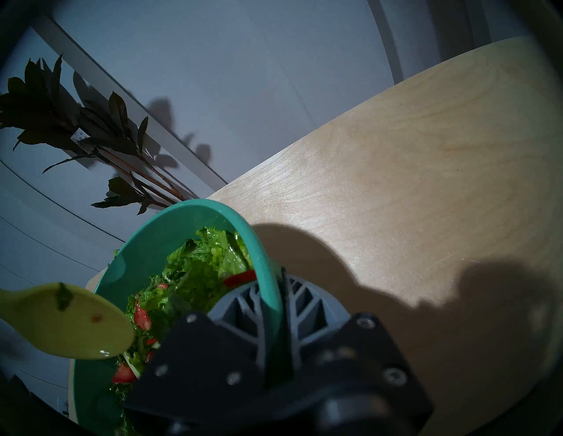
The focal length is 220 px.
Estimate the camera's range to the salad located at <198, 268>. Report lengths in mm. 147 mm.
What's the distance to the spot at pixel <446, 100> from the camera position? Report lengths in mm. 174 mm.
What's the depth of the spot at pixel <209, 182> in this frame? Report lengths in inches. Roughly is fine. 58 in.
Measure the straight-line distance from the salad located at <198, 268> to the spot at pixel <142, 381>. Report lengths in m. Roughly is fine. 0.10 m.
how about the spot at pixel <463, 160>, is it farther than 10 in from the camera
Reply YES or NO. NO.
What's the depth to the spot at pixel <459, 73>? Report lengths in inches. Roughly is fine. 7 in.
